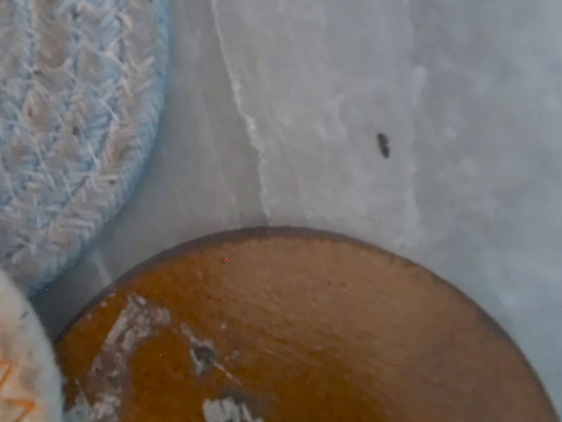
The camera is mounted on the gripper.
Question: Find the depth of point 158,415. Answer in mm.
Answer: 99 millimetres.

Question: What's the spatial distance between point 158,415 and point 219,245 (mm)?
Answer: 31 millimetres.

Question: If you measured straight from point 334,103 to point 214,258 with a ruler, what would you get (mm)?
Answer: 37 millimetres.

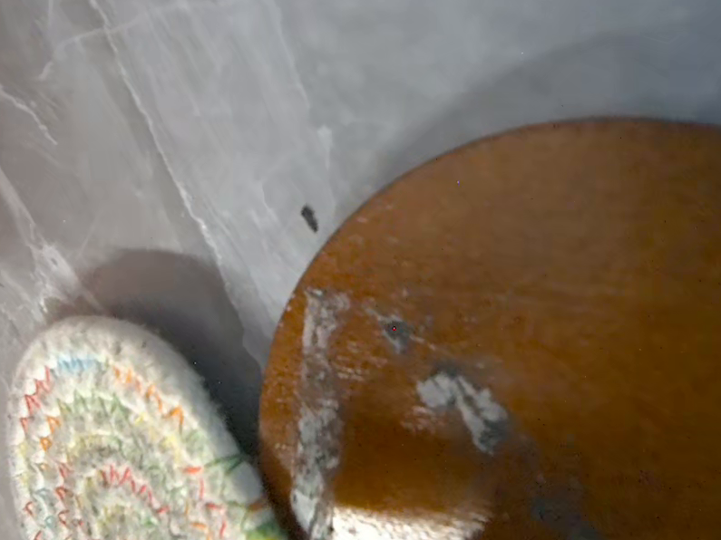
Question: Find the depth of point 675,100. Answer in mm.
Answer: 81 millimetres.

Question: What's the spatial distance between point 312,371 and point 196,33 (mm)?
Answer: 63 millimetres.

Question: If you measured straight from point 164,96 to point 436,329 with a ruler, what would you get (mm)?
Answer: 71 millimetres.

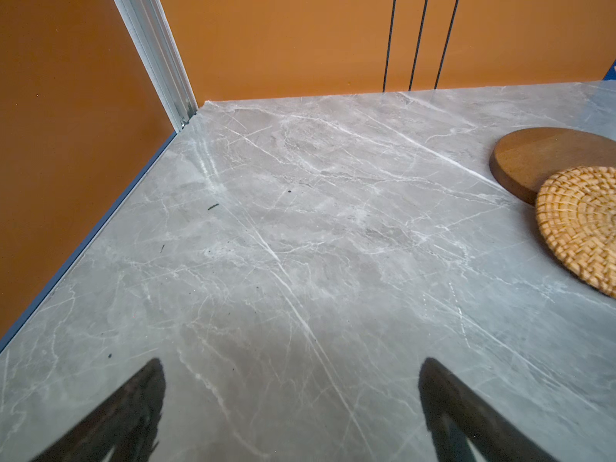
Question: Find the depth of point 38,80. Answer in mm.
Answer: 227 millimetres.

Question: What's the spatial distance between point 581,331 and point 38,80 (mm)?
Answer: 460 millimetres.

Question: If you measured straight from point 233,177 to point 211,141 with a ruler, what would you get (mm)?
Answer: 90 millimetres.

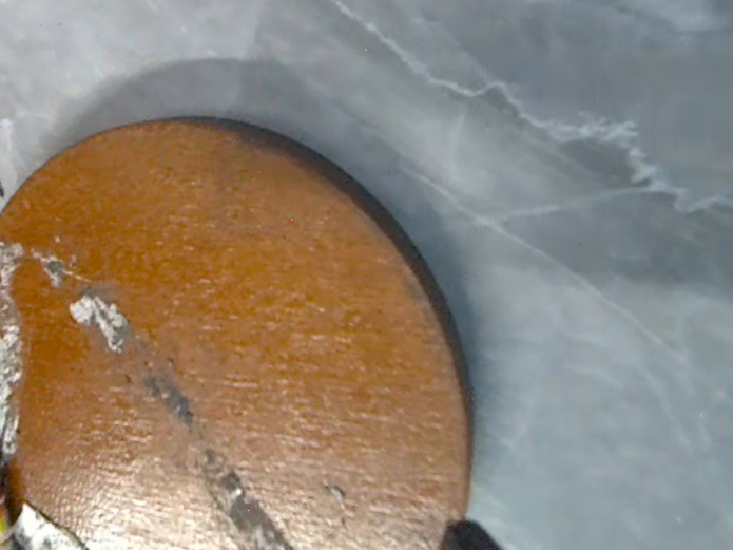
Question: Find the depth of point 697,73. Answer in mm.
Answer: 122 millimetres.

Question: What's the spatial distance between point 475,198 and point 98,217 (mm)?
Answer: 73 millimetres.

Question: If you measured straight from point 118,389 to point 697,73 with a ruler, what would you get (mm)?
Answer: 118 millimetres.

